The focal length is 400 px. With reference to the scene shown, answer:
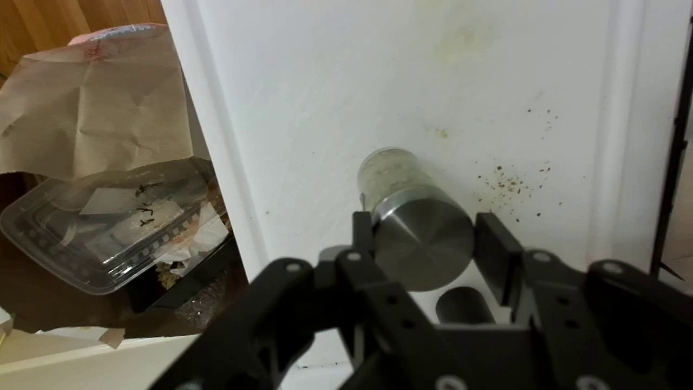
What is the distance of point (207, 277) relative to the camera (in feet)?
1.62

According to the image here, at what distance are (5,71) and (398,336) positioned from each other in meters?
1.53

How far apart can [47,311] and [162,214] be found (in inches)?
6.17

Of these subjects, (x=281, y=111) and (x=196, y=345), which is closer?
(x=196, y=345)

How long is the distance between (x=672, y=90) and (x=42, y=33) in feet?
4.69

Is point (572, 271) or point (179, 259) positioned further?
point (179, 259)

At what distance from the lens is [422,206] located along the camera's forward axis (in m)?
0.16

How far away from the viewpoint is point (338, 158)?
0.27m

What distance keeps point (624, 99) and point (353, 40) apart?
184 mm

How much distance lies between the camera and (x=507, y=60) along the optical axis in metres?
0.25

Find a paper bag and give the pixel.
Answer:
[97, 109]

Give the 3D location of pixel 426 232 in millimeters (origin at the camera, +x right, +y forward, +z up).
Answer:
(31, 160, -15)

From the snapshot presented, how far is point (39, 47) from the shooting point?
3.719 feet

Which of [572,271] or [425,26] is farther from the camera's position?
[425,26]

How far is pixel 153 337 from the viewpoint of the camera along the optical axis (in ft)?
1.67

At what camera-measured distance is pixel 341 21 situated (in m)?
0.24

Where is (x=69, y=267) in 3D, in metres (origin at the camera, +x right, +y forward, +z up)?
(-0.328, 0.465, -0.083)

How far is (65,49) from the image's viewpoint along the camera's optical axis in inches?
23.17
